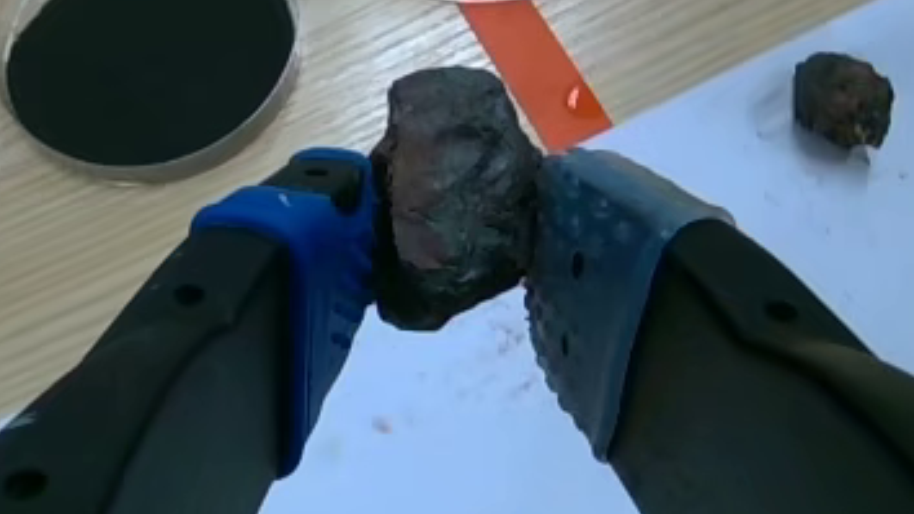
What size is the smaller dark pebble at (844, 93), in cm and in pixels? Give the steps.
Physical size ≈ 2.5 cm
Opposite edges: (844, 55), (844, 148)
Size in the image = 148 − 55 = 93 px
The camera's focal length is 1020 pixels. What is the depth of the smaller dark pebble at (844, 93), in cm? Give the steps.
Depth = focal length × physical size ÷ size in the image = 1020 × 2.5 ÷ 93 = 27.4 cm
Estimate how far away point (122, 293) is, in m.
0.268
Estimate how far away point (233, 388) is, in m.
0.103
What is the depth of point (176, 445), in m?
0.089
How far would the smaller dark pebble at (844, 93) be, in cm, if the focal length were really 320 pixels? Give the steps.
Depth = focal length × physical size ÷ size in the image = 320 × 2.5 ÷ 93 = 8.6 cm
